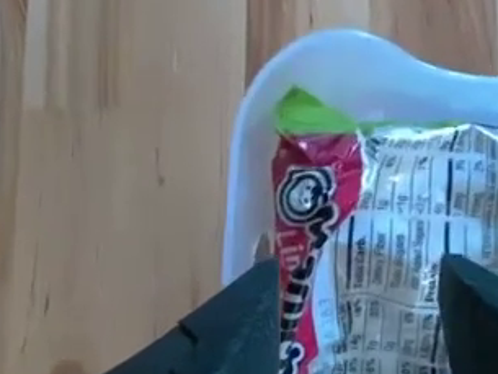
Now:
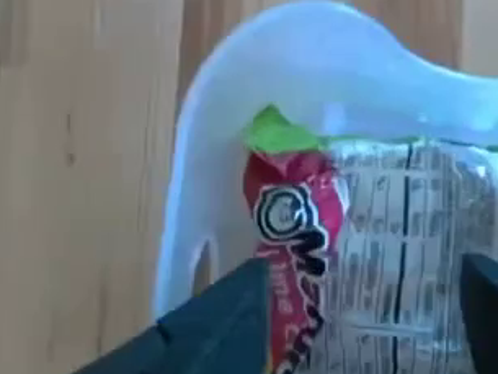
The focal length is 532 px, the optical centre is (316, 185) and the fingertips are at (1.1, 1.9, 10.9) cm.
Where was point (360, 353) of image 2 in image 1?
[400, 331]
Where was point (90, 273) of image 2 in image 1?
[181, 275]
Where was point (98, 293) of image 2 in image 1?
[190, 290]
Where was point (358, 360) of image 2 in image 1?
[398, 337]
